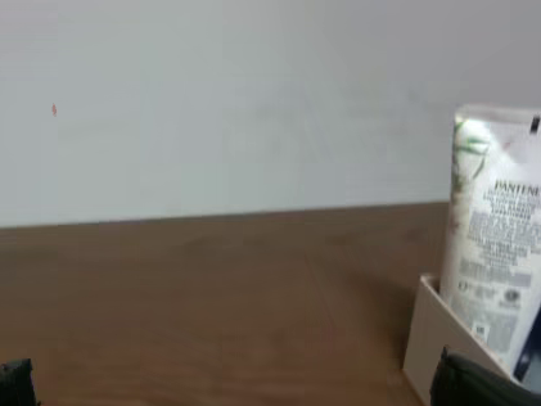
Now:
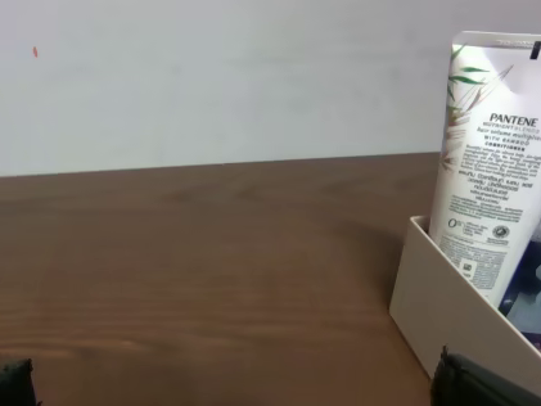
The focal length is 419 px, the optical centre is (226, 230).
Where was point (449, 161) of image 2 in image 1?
[456, 226]
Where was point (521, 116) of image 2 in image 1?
[524, 185]
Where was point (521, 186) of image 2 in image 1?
[529, 253]
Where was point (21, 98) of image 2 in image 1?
[38, 152]
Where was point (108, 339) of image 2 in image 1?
[120, 398]
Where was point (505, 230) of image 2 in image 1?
[516, 294]
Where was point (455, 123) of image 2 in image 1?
[461, 191]
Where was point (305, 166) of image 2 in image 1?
[313, 216]
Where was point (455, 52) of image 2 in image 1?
[458, 124]
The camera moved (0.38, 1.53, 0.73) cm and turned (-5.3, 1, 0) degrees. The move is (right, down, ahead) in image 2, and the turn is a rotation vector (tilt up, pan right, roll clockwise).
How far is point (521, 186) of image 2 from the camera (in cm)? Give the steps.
Same point in image 1: (529, 253)
Lens distortion: small
Without the rotation = (529, 253) rotated by (5.3, -1, 0) degrees = (518, 214)
Shift in y = 214 − 186 = 28 px
Pixels from centre = 214 − 230 = -16 px
Depth = (focal length × move down − pixels from centre × move ahead) ÷ shift = (419 × 1.53 − (-16) × 0.73) ÷ 28 = (641.07 − (-11.68)) ÷ 28 = 652.75 ÷ 28 = 23.3 cm
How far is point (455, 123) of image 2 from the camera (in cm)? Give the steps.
Same point in image 1: (461, 191)
Lens distortion: small
Without the rotation = (461, 191) rotated by (5.3, -1, 0) degrees = (454, 152)
Shift in y = 152 − 123 = 29 px
Pixels from centre = 152 − 230 = -78 px
Depth = (focal length × move down − pixels from centre × move ahead) ÷ shift = (419 × 1.53 − (-78) × 0.73) ÷ 29 = (641.07 − (-56.94)) ÷ 29 = 698.01 ÷ 29 = 24.1 cm
